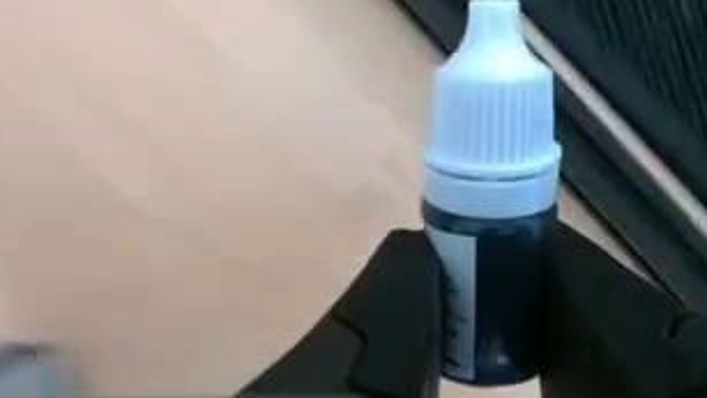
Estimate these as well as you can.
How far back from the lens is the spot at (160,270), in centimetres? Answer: 24.6
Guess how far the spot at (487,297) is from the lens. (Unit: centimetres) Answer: 8.9
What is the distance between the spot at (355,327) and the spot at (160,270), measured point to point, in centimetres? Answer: 18.5
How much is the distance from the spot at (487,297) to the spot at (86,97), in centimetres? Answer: 19.2
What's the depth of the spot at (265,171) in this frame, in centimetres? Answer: 24.8
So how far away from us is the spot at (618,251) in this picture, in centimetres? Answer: 25.0
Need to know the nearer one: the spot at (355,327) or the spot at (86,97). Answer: spot at (355,327)
